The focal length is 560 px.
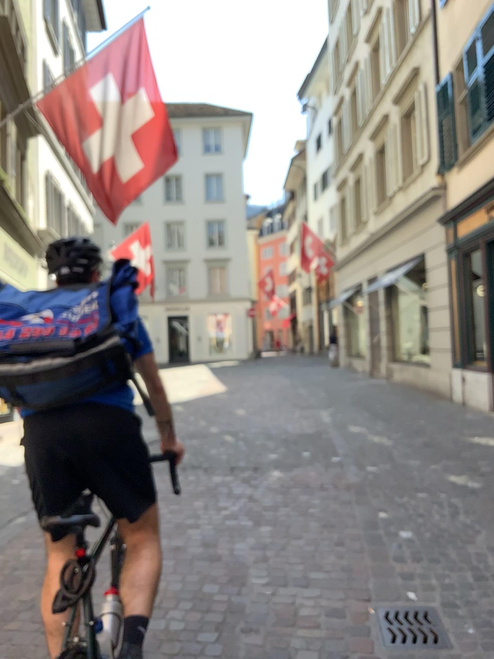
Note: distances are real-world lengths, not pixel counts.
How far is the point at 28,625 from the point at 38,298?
1908 millimetres

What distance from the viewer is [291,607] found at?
292cm

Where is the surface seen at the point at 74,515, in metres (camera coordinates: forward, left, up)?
(1.62, 0.51, -0.55)

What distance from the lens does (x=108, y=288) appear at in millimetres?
1792

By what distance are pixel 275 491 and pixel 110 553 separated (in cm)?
335

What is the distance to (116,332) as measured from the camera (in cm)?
175

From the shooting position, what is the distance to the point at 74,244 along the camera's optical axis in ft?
7.18

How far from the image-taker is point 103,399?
1.72 meters

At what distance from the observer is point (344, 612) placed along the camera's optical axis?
9.41 ft

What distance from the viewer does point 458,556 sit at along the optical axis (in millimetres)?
3500

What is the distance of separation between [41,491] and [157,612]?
60.7 inches

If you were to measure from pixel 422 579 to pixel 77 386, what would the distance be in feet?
8.31

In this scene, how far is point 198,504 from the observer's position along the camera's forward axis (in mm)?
4562

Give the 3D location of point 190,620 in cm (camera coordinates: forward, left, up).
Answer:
(281, 29, -148)

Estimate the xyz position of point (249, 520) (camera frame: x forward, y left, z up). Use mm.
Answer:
(4184, -12, -1447)

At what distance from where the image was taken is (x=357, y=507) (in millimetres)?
4410
